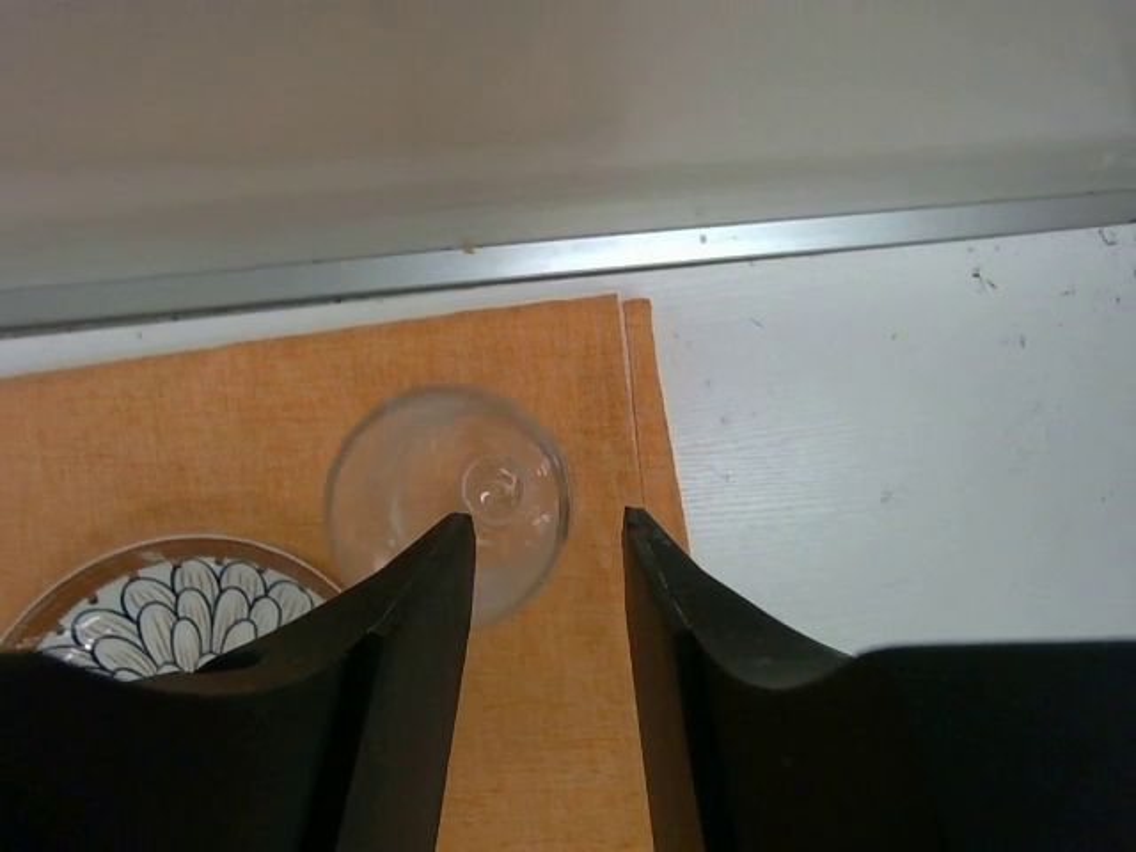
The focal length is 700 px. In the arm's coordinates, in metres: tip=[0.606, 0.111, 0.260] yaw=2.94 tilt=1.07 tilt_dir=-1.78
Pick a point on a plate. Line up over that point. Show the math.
Plate: pixel (164, 604)
Spot straight below the gripper: (555, 552)
Error right in the picture ~ -0.191 m
Error up in the picture ~ -0.025 m
Picture right, in the arm's axes = (cos(yaw), sin(yaw)) = (cos(2.94), sin(2.94)) = (-0.980, 0.200)
Picture up, in the arm's axes = (-sin(yaw), cos(yaw)) = (-0.200, -0.980)
Move = error right * picture right + error up * picture up = -0.191 * (-0.980, 0.200) + (-0.025) * (-0.200, -0.980) = (0.192, -0.014) m
New position = tip + move = (0.606, 0.111) + (0.192, -0.014) = (0.798, 0.097) m
Length of the move = sqrt(0.192**2 + (-0.014)**2) = 0.193 m
Lined up before the move (within 0.02 m)? 0.193 >= 0.02, so no
